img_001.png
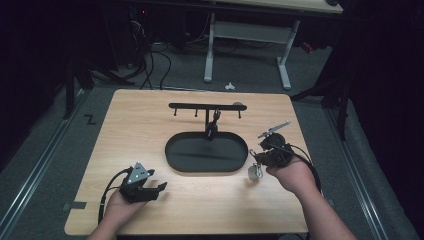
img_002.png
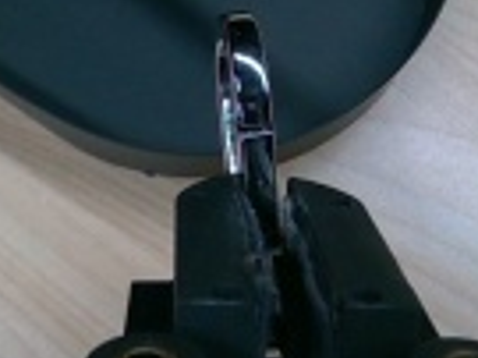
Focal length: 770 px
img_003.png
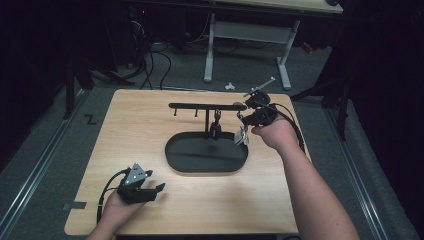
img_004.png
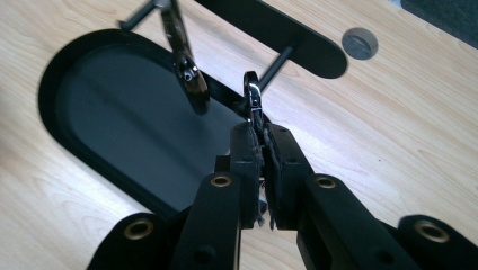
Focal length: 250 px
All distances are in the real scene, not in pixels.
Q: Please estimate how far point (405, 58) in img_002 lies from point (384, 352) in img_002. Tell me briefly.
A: Approximately 6.6 inches.
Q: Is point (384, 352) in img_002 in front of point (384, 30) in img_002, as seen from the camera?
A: Yes.
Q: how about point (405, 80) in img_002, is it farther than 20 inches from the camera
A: No.
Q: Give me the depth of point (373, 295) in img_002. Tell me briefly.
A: 3.1 inches or so.
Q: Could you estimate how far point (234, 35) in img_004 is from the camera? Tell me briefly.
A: Roughly 12.8 inches.
